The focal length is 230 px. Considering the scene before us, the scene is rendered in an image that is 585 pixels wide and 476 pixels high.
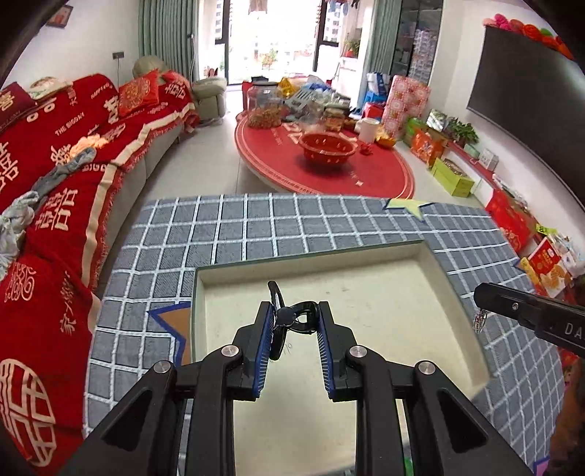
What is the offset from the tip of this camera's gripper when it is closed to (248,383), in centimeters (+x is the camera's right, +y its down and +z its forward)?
(-1.6, 1.1, -6.3)

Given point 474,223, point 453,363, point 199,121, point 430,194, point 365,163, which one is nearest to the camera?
point 453,363

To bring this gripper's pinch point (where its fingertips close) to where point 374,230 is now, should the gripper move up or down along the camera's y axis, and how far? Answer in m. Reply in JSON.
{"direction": "up", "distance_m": 0.065}

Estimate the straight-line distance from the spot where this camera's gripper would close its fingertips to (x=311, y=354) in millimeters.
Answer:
96

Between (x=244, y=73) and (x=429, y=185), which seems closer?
(x=429, y=185)

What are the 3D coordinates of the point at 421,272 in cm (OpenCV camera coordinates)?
(17.3, 3.0, 27.6)

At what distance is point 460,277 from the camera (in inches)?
10.89

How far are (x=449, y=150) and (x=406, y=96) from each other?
2.395ft

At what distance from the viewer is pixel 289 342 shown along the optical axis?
206 mm

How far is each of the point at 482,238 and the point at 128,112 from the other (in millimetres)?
2162

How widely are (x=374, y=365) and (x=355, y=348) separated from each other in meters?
0.01

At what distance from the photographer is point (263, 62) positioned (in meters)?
3.05

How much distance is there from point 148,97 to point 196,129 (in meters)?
0.77

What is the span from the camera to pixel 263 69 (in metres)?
3.17

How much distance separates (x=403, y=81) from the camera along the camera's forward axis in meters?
1.64

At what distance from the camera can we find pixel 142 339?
191 millimetres

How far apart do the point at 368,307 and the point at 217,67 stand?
4597 mm

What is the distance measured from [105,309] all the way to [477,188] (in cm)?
221.9

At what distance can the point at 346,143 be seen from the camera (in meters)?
0.67

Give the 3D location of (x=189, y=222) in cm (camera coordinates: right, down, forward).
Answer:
(-15.7, -4.2, 30.9)

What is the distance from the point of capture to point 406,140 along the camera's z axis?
81.59 inches

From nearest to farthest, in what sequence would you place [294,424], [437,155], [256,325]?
[256,325], [294,424], [437,155]

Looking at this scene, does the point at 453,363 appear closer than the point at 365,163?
Yes

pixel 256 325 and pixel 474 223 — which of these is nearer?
pixel 256 325

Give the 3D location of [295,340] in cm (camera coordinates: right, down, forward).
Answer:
(0.0, 8.7, 20.8)

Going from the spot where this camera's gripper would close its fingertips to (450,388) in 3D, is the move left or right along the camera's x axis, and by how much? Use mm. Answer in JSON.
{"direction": "right", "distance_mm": 52}

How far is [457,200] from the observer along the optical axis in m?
1.46
